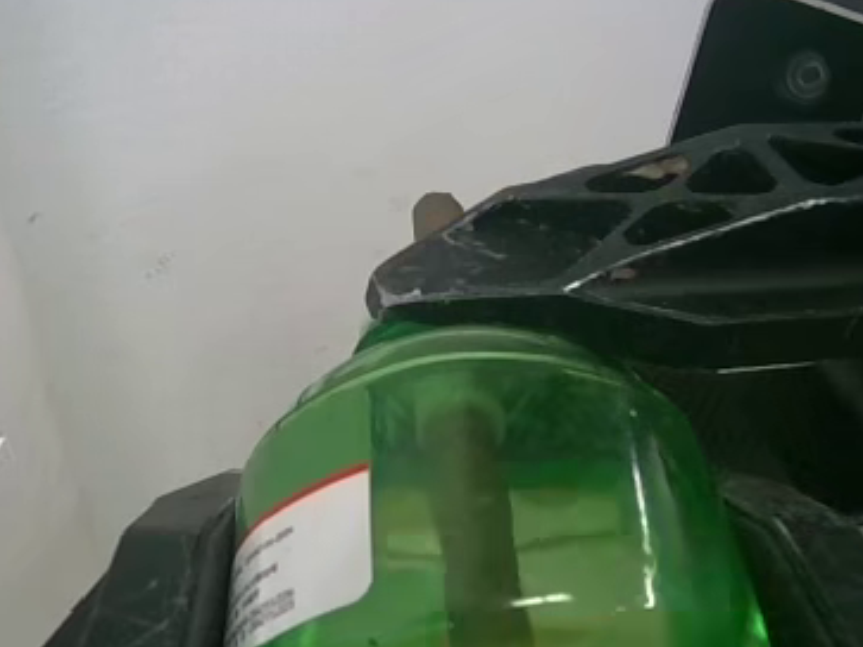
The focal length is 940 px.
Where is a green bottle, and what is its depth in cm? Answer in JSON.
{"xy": [495, 645], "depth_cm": 6.1}
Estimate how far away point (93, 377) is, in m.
0.21
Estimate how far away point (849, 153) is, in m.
0.10
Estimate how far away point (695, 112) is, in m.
0.15
